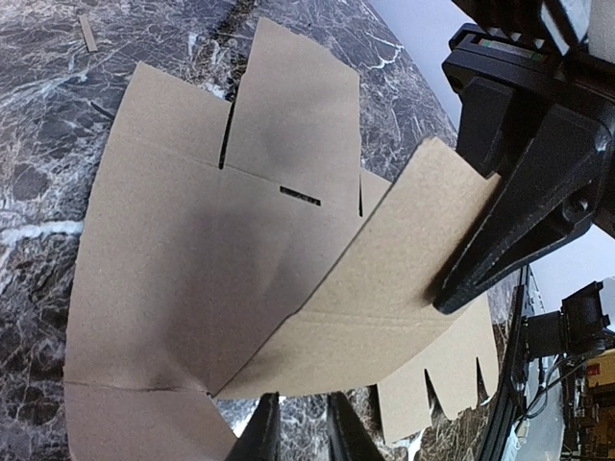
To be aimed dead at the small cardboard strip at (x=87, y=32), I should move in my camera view up.
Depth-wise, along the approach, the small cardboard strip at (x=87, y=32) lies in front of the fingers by 9.7 cm.
